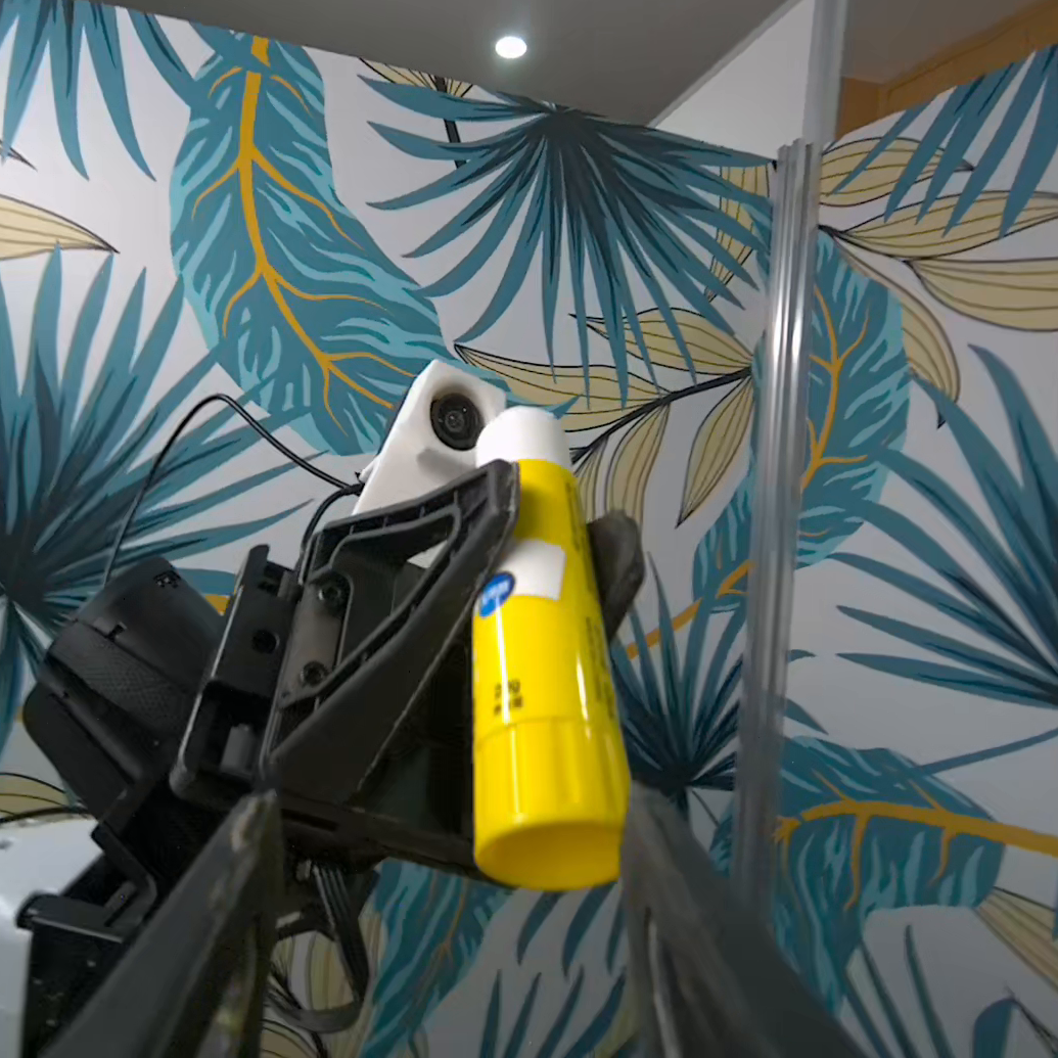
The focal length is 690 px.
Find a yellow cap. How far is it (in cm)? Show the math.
Pixel: (548, 842)
Edge pixels: (547, 889), (553, 720)
Span in the image = sqrt((553 - 547)^2 + (889 - 720)^2) = 169 px
Actual span ≈ 2.5 cm
Distance from the camera = focal length * actual span / span in the image = 690 * 2.5 / 169 = 10.2 cm
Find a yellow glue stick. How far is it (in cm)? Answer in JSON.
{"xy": [541, 681], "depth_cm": 11.2}
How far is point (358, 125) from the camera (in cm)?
63.9
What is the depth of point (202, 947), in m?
0.068
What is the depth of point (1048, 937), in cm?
51.7
